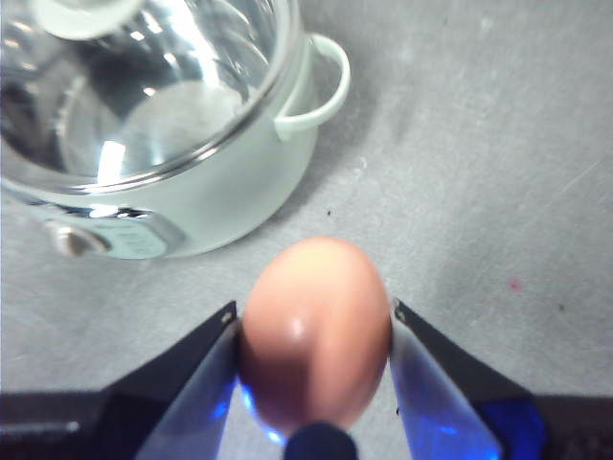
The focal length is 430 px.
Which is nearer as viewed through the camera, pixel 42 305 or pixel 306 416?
pixel 306 416

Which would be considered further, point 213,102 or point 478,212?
point 213,102

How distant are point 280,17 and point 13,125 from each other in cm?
20.5

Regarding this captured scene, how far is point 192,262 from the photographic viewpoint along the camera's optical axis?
37.2 centimetres

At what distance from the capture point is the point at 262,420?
4.24 inches

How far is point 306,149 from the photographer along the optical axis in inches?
13.44

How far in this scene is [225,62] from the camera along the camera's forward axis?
39.3 centimetres

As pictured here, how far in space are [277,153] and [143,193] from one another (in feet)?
0.302

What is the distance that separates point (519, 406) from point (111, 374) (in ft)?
1.144

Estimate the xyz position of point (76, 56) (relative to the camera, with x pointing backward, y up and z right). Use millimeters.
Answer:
(-373, 148, -204)

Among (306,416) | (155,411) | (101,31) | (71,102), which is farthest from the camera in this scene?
(71,102)

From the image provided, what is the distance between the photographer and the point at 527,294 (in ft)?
1.115

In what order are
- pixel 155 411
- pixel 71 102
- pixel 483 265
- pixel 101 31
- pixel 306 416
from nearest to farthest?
1. pixel 155 411
2. pixel 306 416
3. pixel 101 31
4. pixel 483 265
5. pixel 71 102

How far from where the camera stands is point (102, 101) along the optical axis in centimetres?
39.2

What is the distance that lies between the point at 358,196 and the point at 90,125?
24.6 centimetres

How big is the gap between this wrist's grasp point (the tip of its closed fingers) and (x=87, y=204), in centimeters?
18.4

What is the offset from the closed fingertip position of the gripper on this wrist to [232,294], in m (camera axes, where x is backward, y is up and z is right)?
(-0.225, -0.029, -0.068)

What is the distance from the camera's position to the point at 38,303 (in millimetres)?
367

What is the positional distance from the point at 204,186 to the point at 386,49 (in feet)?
0.894

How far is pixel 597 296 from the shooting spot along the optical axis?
1.099ft

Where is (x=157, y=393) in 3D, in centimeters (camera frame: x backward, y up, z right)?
(-7.9, -3.0, -2.8)

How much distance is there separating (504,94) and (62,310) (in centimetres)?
43.8

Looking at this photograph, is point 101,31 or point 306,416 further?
point 101,31

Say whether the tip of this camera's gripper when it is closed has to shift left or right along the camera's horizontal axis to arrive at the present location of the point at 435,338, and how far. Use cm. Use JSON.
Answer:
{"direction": "right", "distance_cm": 3.0}

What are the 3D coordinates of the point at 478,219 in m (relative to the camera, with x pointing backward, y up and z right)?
(-0.366, 0.007, 0.139)

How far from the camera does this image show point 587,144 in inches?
15.10

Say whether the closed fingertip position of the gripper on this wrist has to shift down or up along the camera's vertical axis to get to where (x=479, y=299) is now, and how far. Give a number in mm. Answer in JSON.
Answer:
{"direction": "down", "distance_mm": 30}
